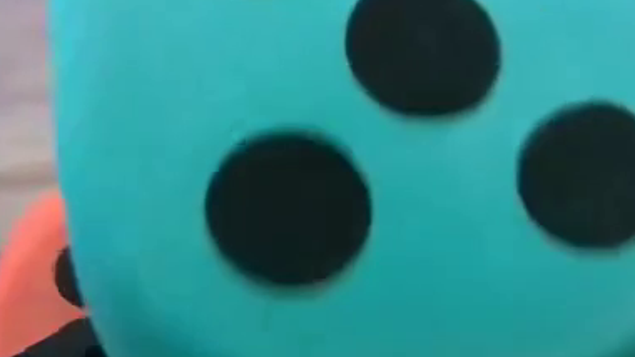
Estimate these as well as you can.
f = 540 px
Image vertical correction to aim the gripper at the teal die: Up
